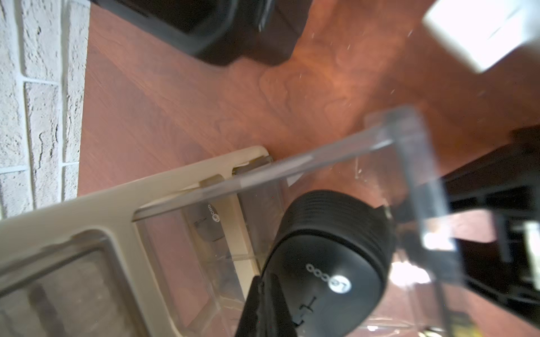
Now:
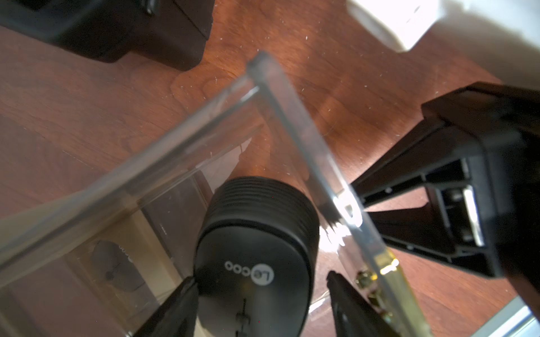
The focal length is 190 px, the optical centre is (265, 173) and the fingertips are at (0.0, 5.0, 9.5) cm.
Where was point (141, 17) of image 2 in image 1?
[253, 34]
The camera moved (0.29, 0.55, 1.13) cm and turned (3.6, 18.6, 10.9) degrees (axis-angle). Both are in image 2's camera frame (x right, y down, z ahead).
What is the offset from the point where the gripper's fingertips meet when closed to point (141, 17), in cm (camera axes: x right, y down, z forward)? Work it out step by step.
Same point in image 1: (253, 34)
Lens distortion: small
With the camera's turn undone = (253, 34) rotated by (-3.6, -18.6, -10.9) degrees = (162, 50)
Parallax in y = 50 - 17 = 33 px
Pixels from centre = 50 - 173 = -123 px
Depth = (focal length * move down - pixels from centre * move ahead) / parallax = (190 * 0.55 - (-123) * 1.13) / 33 = (104.5 - (-138.99)) / 33 = 243.49 / 33 = 7.4 cm
Right of the camera ~ -4.9 cm
Down from the camera ~ -5.7 cm
From the fingertips = (right, down, depth) - fingertips = (-4.9, -5.7, 7.4) - (0.0, 5.0, 9.5) = (-4.9, -10.7, -2.1) cm
Would the fingertips close on that exact spot? no
